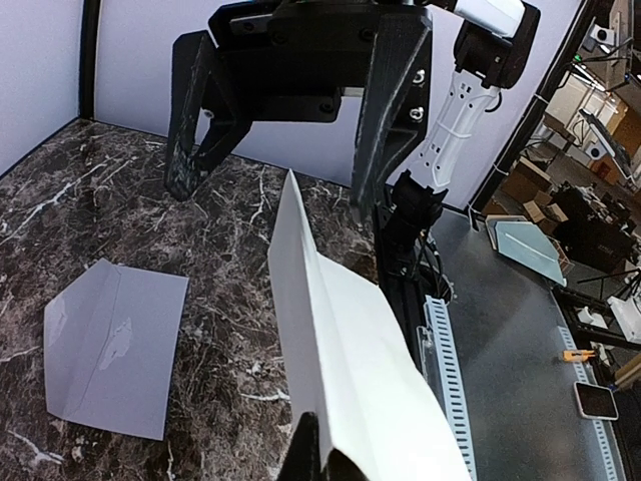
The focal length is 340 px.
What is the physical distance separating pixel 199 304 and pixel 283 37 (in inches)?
13.86

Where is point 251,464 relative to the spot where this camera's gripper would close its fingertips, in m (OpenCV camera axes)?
(-0.063, 0.169, 0.201)

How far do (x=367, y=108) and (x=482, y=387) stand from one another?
48.7cm

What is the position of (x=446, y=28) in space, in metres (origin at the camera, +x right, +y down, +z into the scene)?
(0.267, -0.426, 0.561)

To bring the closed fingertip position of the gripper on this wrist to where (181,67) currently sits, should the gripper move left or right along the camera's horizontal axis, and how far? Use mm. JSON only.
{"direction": "left", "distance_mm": 61}

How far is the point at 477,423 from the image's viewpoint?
395mm

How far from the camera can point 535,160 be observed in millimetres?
3431

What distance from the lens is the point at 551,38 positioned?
518 mm

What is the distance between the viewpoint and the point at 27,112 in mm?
486

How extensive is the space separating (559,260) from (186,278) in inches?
116.23

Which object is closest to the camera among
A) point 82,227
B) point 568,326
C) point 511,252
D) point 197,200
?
point 82,227

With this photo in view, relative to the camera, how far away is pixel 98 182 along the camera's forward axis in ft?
1.687

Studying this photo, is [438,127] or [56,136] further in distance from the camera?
[56,136]

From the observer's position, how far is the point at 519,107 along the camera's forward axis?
0.637 m

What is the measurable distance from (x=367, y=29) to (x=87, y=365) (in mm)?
391

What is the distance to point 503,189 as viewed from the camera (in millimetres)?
3335

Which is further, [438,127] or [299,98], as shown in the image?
[438,127]

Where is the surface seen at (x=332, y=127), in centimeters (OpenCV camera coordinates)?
(4.3, -25.0, 72.6)

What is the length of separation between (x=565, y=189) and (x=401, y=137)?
3.967 metres

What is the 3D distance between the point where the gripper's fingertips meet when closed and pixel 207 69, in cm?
15.1

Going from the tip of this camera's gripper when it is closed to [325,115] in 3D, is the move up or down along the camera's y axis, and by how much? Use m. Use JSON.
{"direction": "up", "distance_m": 0.121}

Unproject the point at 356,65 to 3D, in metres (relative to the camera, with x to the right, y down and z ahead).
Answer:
(0.021, -0.085, 0.151)

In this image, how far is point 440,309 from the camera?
0.541m

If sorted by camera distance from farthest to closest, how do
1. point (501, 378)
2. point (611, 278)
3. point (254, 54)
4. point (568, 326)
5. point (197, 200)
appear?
1. point (611, 278)
2. point (568, 326)
3. point (197, 200)
4. point (501, 378)
5. point (254, 54)

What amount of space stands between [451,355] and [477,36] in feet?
1.507

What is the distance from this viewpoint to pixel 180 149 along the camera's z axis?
0.433ft

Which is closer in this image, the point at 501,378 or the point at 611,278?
the point at 501,378
